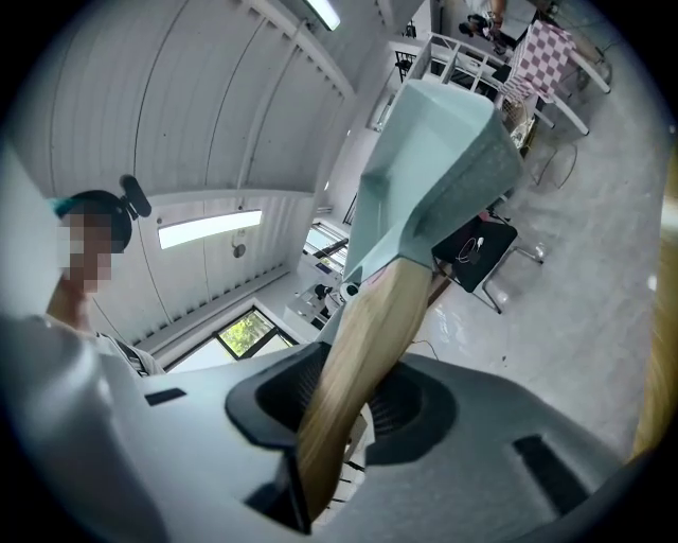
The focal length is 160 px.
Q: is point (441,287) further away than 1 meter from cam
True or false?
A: True.
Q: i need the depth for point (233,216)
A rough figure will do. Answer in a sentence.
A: From where the picture was taken, point (233,216) is about 1.5 meters away.
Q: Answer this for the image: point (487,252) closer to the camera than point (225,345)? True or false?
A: True.
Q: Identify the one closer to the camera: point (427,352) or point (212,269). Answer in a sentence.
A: Of point (427,352) and point (212,269), the camera is closer to point (427,352).
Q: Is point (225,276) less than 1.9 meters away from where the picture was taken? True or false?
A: False.
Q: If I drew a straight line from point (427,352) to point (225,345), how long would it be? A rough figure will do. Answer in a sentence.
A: The direct distance between point (427,352) and point (225,345) works out to 3.0 meters.
